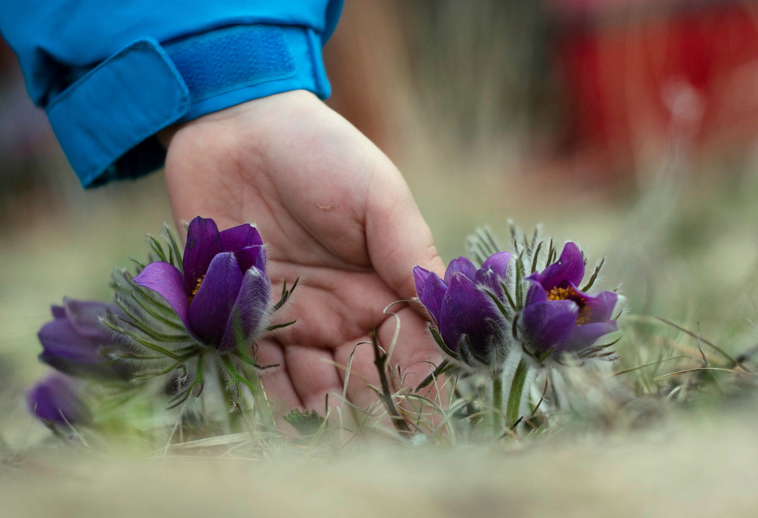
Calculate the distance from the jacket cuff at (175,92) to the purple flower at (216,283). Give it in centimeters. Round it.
Roughly 12cm.
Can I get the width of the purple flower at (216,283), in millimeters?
32mm
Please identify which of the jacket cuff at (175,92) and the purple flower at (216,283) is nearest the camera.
The purple flower, it seems.
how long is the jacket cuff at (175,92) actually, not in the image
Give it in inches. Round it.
That's around 4in.
